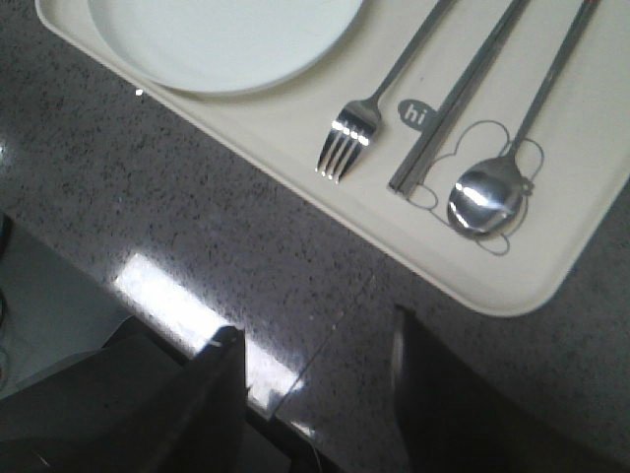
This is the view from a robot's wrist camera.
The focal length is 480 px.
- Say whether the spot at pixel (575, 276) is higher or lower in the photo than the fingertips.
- The spot at pixel (575, 276) is higher in the photo.
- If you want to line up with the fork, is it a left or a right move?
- From what I can see, right.
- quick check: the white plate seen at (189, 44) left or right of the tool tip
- Should be left.
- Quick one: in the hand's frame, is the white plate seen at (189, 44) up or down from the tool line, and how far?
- Move the gripper 6.9 cm up.
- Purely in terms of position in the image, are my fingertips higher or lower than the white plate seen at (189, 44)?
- In the image, the fingertips appear lower than the white plate seen at (189, 44).
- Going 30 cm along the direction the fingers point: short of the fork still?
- no
